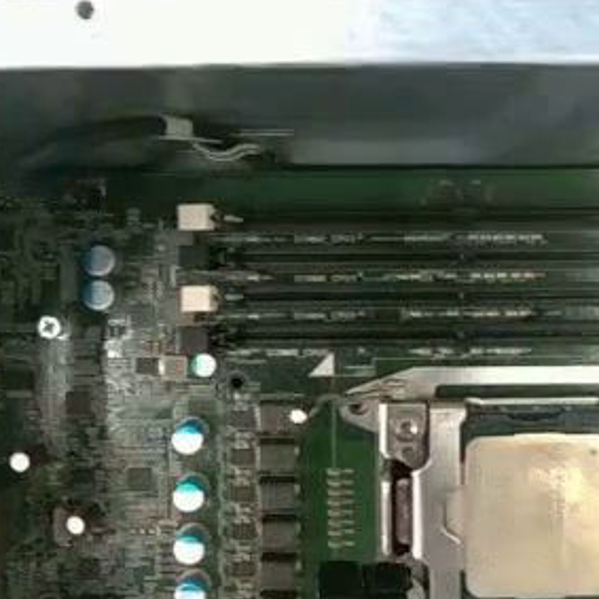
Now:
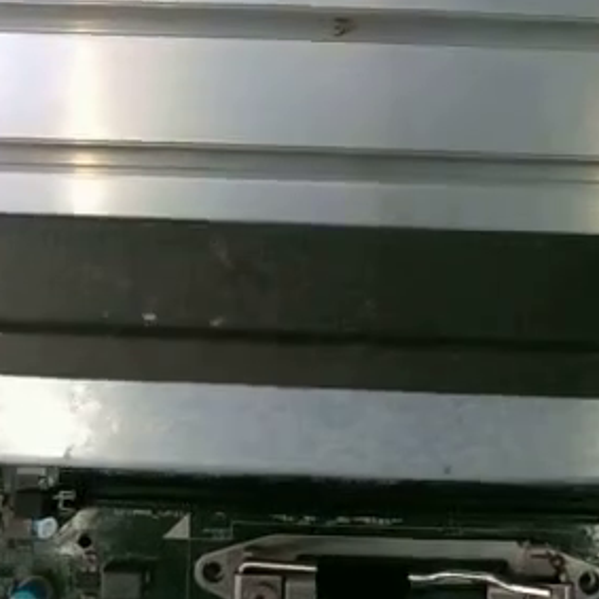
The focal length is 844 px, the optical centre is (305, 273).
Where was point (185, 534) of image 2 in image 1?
[329, 371]
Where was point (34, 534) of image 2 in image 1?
[192, 375]
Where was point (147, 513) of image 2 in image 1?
[293, 353]
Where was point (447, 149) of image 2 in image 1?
hidden
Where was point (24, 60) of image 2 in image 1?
out of view
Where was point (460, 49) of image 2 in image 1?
out of view
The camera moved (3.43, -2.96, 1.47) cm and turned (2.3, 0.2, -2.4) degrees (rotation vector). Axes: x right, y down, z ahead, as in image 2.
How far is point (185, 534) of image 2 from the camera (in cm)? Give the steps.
In image 1: (329, 371)
Lens distortion: small
Corrected for the turn = (329, 371) rotated by (-2.3, -0.2, 2.4) degrees = (321, 406)
Disparity in x = 321 - 185 = 136 px
Pixels from centre = 321 - 305 = 16 px
Depth = (focal length * move right - pixels from centre * move ahead) / disparity = (844 * 3.43 - 16 * 1.47) / 136 = (2894.92 - 23.52) / 136 = 2871.4 / 136 = 21.1 cm
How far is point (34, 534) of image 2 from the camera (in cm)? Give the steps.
In image 1: (192, 375)
Lens distortion: small
Corrected for the turn = (192, 375) rotated by (-2.3, -0.2, 2.4) degrees = (183, 405)
Disparity in x = 183 - 34 = 149 px
Pixels from centre = 183 - 305 = -122 px
Depth = (focal length * move right - pixels from centre * move ahead) / disparity = (844 * 3.43 - (-122) * 1.47) / 149 = (2894.92 - (-179.34)) / 149 = 3074.26 / 149 = 20.6 cm
